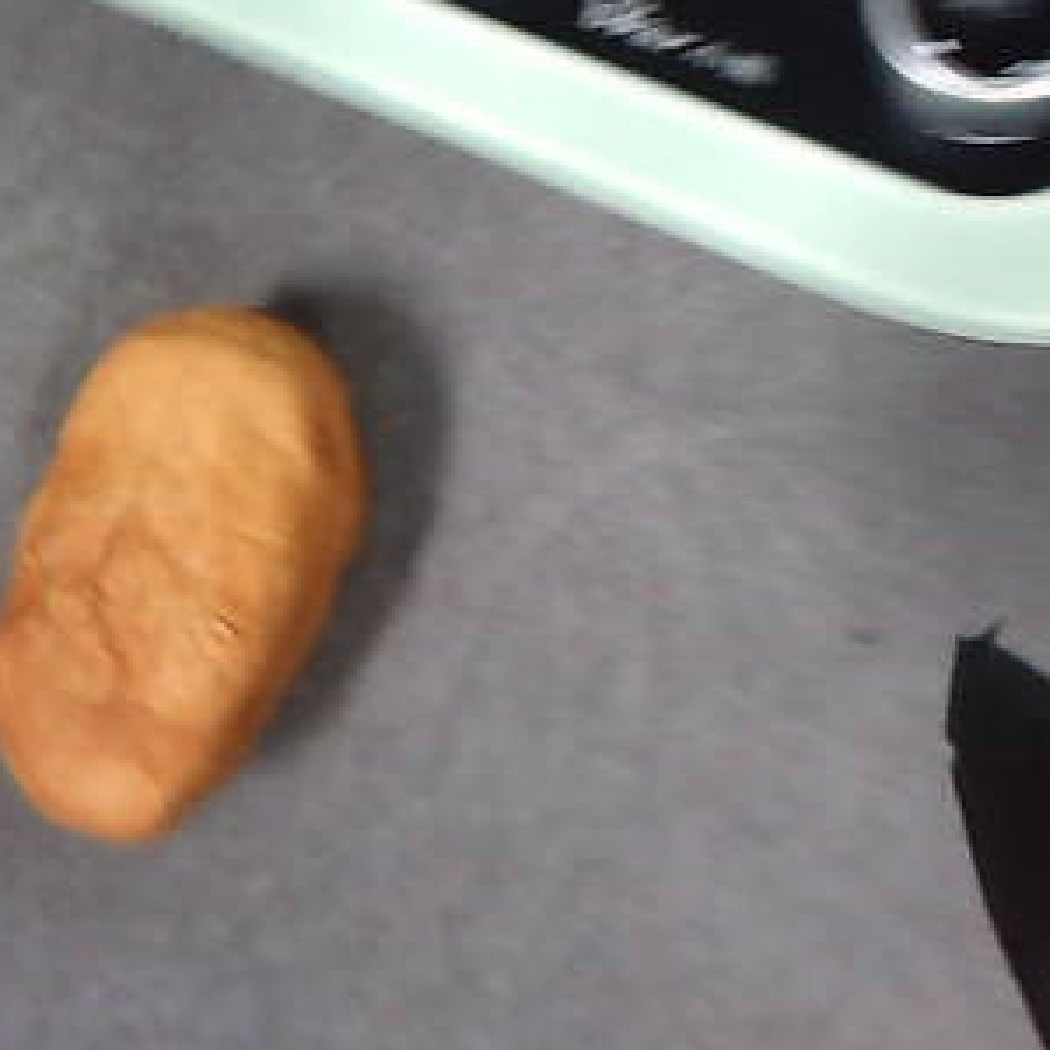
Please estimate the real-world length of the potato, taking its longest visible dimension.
9.3 centimeters end to end.
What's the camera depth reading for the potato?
Estimated at 26.4 centimeters.
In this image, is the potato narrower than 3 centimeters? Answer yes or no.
no
